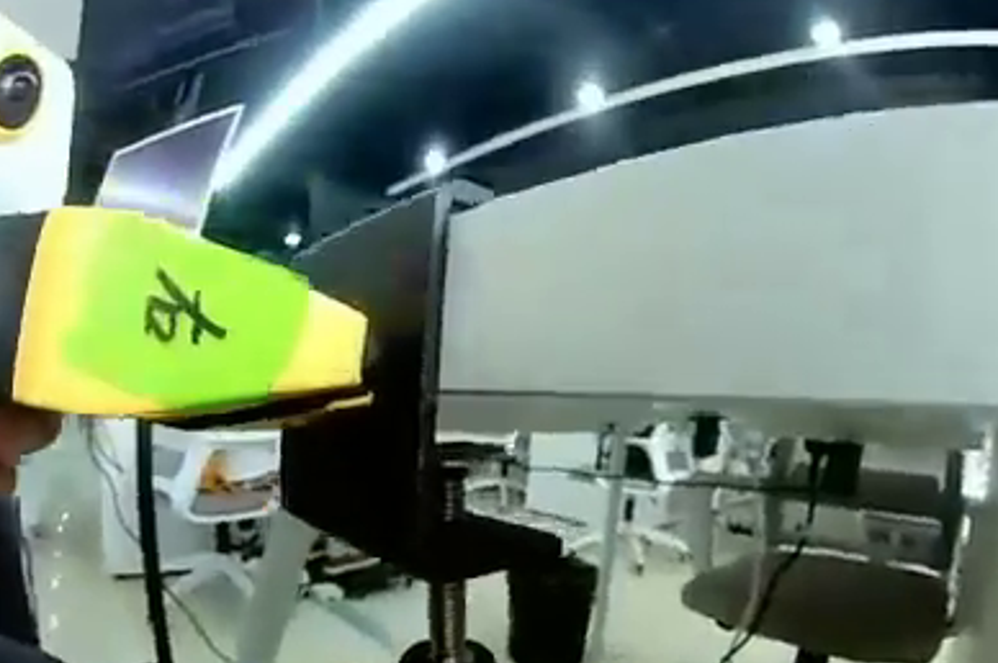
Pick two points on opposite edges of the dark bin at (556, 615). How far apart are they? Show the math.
Actual span: about 22.4 cm
Edges: (510, 615), (590, 615)
Apparent span = 590 - 510 = 80 px
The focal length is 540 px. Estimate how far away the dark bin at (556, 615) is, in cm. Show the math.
Distance = focal length * actual span / apparent span = 540 * 22.4 / 80 = 151.2 cm
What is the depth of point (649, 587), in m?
2.155
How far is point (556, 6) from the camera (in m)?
2.534
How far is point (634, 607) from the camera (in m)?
1.913
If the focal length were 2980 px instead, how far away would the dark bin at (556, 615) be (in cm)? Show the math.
Distance = focal length * actual span / apparent span = 2980 * 22.4 / 80 = 834.4 cm
